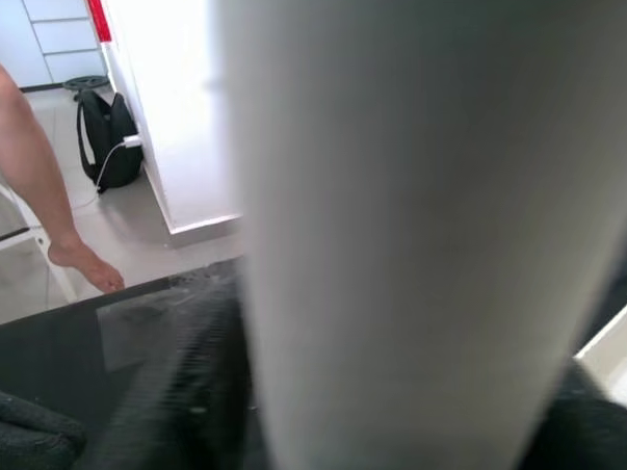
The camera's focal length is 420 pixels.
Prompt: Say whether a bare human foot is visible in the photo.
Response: Yes, a bare foot is visible on the left side.

Prompt: Distance of the leg at [414, 230] from the lens? Tell me briefly.
Response: It's 5.1 cm away.

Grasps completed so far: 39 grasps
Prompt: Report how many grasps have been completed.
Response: 39 grasps

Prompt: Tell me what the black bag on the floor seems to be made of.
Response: It seems to be made of fabric.

Prompt: If I'm looking through this camera, how far away is point [377, 26]? Tell me briefly.
Response: About 4.4 cm from the camera.

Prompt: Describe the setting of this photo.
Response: It looks like an indoor room with a pale, shiny floor and white walls.

